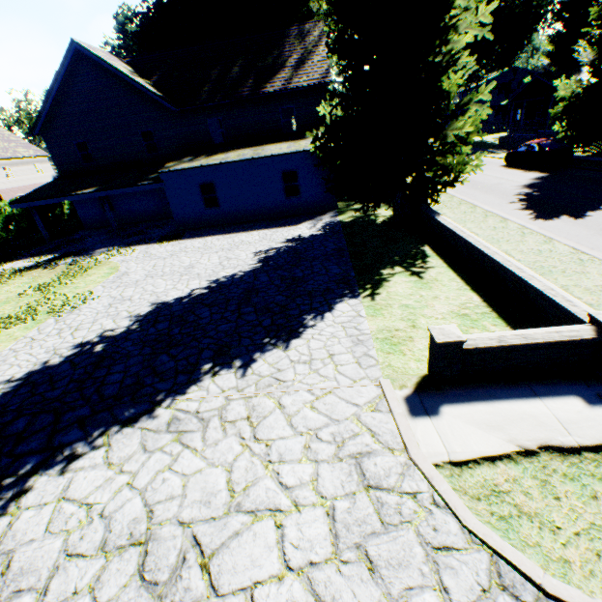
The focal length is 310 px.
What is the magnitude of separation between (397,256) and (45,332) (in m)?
11.4

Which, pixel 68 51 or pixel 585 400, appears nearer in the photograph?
pixel 585 400

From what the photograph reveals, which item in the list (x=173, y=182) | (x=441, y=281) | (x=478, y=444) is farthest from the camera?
(x=173, y=182)

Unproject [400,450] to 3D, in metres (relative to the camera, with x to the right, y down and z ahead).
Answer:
(1.39, 2.09, 4.30)

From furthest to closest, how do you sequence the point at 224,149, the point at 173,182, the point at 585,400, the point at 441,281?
the point at 224,149, the point at 173,182, the point at 441,281, the point at 585,400

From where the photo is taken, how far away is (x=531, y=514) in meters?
3.38

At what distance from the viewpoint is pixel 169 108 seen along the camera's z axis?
68.7 ft

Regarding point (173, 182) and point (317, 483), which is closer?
point (317, 483)

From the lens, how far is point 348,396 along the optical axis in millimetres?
5371

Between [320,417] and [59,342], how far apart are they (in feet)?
25.9

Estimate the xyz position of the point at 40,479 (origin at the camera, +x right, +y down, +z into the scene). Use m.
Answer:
(-3.94, 2.70, 4.69)

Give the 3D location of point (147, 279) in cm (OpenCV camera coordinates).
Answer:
(-604, -83, 1218)

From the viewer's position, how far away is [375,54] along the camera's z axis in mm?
11022

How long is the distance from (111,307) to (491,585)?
1114cm

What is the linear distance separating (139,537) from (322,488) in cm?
230

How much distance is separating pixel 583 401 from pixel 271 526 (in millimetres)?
4746

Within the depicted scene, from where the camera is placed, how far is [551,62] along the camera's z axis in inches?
1588

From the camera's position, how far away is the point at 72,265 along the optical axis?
15.6 meters

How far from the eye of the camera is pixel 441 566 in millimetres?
3143

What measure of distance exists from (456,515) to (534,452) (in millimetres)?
1427

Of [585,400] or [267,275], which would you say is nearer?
[585,400]

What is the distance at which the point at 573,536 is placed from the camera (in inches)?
125

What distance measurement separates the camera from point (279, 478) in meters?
4.17
